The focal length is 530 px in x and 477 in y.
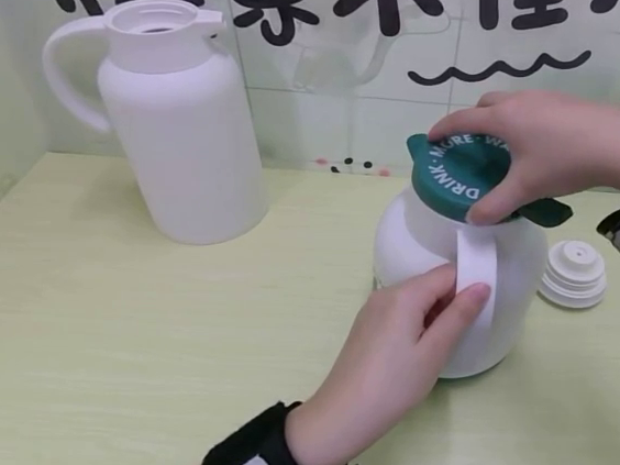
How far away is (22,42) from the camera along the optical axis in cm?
64.8

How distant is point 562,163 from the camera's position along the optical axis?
10.83 inches

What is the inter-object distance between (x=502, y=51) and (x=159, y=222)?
1.410ft

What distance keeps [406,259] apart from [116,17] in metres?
0.342

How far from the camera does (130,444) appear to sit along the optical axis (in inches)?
20.01

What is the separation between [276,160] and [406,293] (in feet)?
1.454

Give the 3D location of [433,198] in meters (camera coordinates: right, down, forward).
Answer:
(0.082, -0.024, 0.350)

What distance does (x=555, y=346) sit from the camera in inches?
20.23

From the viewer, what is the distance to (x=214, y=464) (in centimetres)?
32.8

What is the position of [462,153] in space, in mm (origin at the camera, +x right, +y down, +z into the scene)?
(107, -61, 361)

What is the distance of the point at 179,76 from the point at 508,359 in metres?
0.431

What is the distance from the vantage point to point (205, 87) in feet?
1.709

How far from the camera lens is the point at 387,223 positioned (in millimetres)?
424

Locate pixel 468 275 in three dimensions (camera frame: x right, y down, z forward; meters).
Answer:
(0.101, 0.032, 0.334)

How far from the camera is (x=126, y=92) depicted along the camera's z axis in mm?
519

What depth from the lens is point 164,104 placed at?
52.4cm
